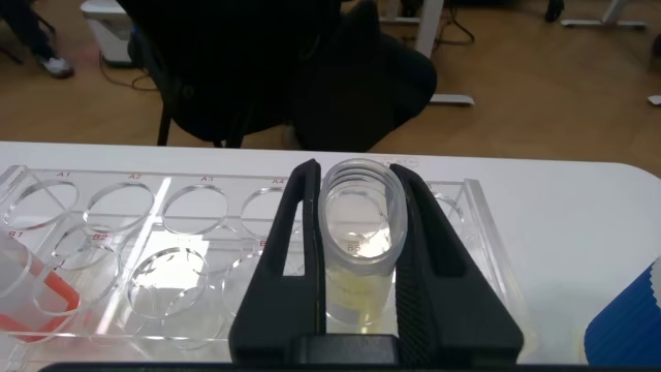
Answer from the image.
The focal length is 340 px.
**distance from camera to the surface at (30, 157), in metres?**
Roughly 0.283 m

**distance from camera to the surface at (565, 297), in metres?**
Roughly 0.206 m

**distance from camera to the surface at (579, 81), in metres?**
Roughly 1.756 m

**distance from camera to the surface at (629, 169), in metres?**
Roughly 0.281 m

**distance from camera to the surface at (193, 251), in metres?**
Roughly 0.217 m

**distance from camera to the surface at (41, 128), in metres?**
Roughly 1.422 m

